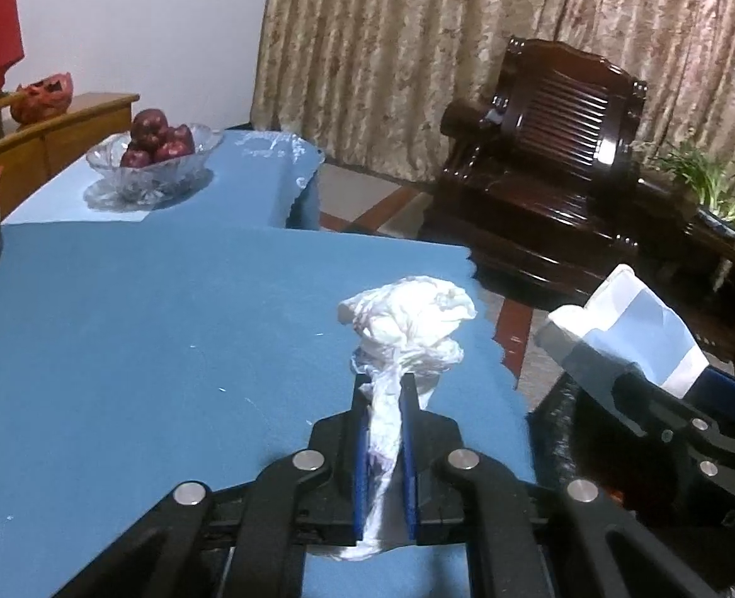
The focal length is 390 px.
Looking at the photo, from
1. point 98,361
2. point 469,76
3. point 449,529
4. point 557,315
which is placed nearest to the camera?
point 449,529

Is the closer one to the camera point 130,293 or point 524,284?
point 130,293

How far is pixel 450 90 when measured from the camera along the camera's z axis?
182.2cm

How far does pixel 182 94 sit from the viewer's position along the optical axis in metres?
1.722

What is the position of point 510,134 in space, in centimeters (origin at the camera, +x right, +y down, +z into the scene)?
(64.5, -74.3, 155.0)

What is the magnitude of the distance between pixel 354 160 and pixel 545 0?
1.453 m

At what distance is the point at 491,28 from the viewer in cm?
150.7

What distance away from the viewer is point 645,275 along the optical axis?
1302 millimetres

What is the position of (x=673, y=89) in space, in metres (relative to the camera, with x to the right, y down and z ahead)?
(1.453, -0.987, 1.193)

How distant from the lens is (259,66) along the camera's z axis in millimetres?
2126

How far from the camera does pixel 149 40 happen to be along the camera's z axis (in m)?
1.342

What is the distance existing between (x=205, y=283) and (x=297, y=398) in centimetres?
19.4

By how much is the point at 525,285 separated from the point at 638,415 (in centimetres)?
130.8

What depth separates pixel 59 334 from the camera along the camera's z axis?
1.065 ft

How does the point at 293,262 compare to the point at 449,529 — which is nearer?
the point at 449,529

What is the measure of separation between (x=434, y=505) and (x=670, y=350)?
0.462 feet

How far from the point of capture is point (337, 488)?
2.93 inches

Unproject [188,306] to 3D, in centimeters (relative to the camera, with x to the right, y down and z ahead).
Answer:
(-19.9, 1.0, 39.5)

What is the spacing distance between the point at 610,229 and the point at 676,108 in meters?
0.888

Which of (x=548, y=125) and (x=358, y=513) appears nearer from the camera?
(x=358, y=513)

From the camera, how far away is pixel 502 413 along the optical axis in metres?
0.342

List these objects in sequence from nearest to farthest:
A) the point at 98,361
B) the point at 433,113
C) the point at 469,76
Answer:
the point at 98,361 < the point at 469,76 < the point at 433,113

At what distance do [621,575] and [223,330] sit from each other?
1.268 ft
